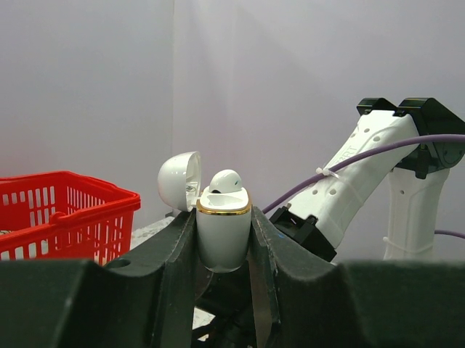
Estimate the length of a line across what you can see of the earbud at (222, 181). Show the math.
Actual size ≈ 1.4 cm
Edge pixels: (211, 181), (241, 181)
Size in the image = 241 − 211 = 30 px
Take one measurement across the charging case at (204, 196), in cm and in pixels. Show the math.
Actual size ≈ 5.1 cm
Edge pixels: (178, 155), (244, 258)
Size in the image = √((244 − 178)² + (258 − 155)²) = 122 px
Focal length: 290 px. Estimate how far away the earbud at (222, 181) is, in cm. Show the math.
Depth = focal length × actual size ÷ size in the image = 290 × 1.4 ÷ 30 = 13.5 cm
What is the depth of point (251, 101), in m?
0.874
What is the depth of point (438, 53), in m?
0.628
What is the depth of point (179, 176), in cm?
10.8
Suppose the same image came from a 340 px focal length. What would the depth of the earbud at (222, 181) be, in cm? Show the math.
Depth = focal length × actual size ÷ size in the image = 340 × 1.4 ÷ 30 = 15.9 cm
